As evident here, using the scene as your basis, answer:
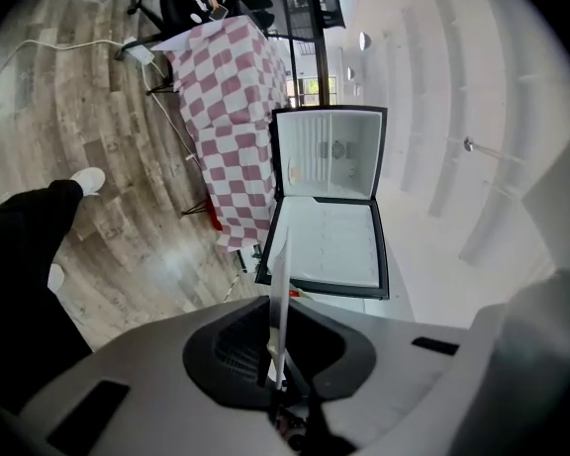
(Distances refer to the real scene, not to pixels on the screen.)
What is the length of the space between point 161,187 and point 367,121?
117.8cm

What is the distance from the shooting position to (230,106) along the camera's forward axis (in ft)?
1.437

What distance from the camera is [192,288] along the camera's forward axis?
1.069 metres

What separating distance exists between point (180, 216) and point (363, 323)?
3.847 ft

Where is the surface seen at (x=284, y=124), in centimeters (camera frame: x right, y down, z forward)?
(0.2, -42.9, 54.1)

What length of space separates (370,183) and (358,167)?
181 millimetres

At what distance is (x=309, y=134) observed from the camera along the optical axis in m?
0.694

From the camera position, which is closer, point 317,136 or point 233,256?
point 317,136

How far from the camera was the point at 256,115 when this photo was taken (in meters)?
0.449

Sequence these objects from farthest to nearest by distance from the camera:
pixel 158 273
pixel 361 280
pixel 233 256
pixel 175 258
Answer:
pixel 233 256 > pixel 175 258 > pixel 158 273 > pixel 361 280

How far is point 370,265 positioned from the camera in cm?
46.6

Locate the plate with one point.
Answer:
(279, 296)

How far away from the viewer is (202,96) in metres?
0.423

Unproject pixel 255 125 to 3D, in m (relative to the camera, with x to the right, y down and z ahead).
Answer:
(-0.101, -0.370, 0.465)

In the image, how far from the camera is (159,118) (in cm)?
60.9

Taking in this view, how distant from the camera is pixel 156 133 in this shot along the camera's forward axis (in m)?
0.626

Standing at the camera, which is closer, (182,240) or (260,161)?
(260,161)

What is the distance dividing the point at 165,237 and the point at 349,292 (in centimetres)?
106.8
